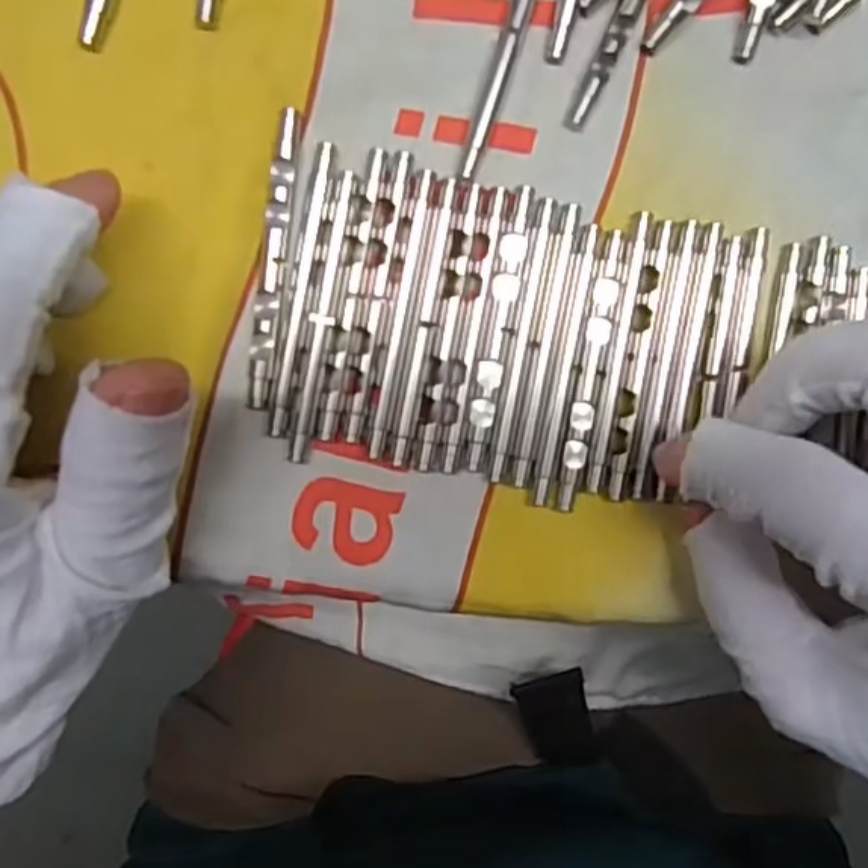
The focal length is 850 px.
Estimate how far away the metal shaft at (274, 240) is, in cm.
19.7
